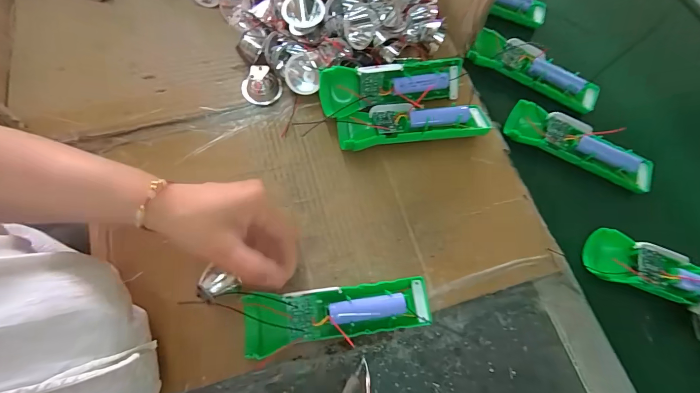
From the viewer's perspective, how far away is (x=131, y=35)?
1.297 feet

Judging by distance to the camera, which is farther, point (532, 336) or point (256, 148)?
point (256, 148)

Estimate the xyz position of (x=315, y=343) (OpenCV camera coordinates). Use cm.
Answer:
(-3.1, 13.2, 31.0)

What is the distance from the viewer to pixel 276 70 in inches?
15.39

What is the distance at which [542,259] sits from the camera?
0.329m

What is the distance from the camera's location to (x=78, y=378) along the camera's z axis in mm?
201

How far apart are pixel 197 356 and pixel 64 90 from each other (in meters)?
0.304

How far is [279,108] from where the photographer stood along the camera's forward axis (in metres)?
0.390

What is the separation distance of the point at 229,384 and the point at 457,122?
32.9cm

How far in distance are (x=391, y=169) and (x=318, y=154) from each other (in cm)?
8.1

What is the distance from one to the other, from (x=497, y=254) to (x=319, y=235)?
0.174 metres

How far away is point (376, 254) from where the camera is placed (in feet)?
1.110

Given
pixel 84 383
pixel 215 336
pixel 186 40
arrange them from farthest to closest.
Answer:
pixel 186 40 > pixel 215 336 > pixel 84 383

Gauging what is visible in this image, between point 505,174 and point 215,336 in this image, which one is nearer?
point 215,336

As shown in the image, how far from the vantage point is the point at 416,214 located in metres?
0.351

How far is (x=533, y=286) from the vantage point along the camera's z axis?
0.326 metres

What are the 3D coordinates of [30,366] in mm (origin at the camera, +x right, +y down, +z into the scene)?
(-173, 92, 188)

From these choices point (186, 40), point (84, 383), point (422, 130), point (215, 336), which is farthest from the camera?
point (186, 40)

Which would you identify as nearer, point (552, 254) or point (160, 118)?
point (552, 254)

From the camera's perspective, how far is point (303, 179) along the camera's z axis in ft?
1.193

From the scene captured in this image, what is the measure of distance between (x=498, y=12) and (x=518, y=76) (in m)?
0.108

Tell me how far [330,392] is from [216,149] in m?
0.263

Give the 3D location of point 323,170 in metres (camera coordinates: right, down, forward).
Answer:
(-0.029, -0.028, 0.369)
